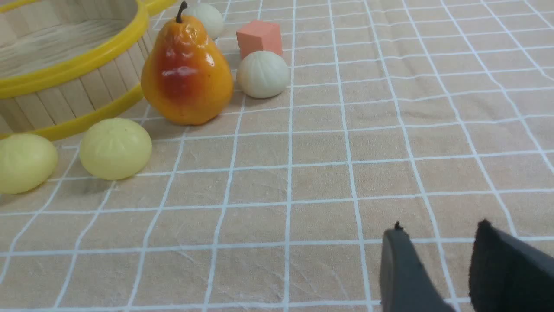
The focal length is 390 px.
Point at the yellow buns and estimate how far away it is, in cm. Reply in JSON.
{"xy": [26, 162], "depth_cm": 31.4}
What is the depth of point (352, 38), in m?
0.43
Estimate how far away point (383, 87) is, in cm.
34.7
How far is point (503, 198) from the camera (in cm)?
24.6
